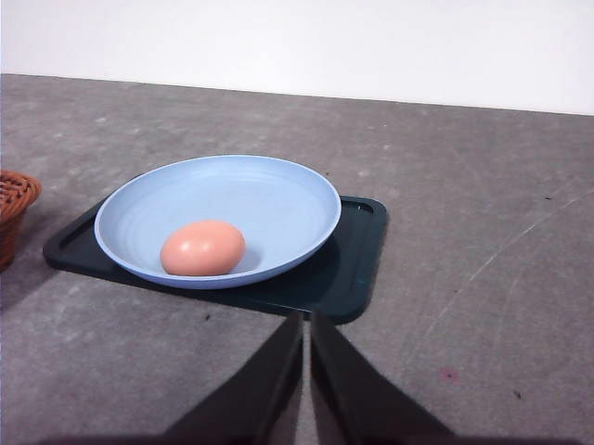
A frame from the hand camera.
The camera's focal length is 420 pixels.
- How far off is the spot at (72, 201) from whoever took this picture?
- roughly 42.4cm
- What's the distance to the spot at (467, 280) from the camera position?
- roughly 31.8cm
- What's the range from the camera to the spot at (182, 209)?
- roughly 38.9cm
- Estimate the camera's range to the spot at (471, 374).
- roughly 24.8cm
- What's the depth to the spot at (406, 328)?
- roughly 27.9cm
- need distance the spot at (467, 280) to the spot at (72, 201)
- roughly 37.7cm
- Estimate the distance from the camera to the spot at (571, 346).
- roughly 26.5cm
